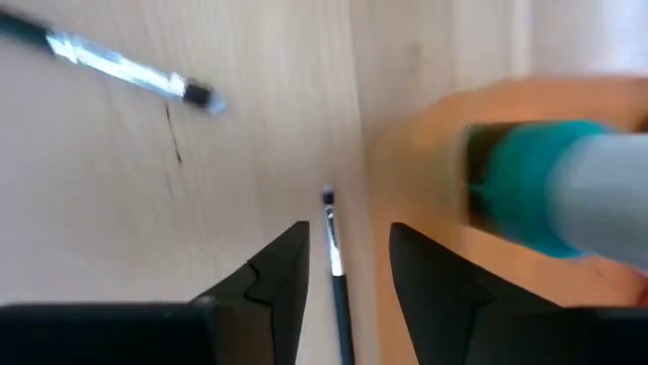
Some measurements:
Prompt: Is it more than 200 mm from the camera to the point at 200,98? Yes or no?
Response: no

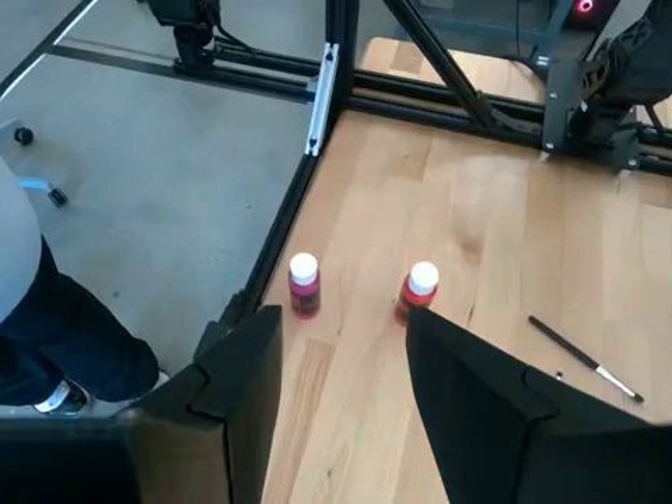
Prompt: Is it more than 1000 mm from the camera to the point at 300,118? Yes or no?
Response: yes

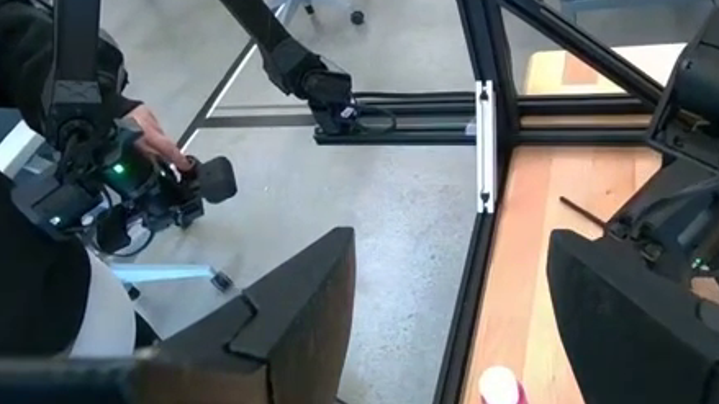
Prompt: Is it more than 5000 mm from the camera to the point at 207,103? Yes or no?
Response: no

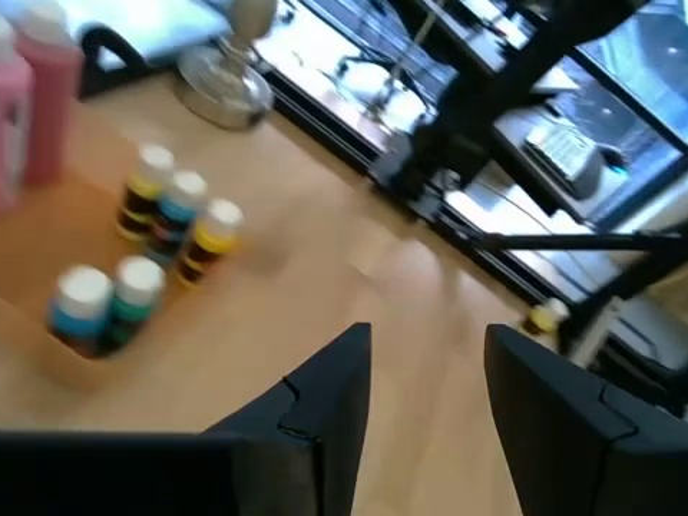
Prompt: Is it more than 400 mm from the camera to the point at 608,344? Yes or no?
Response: yes

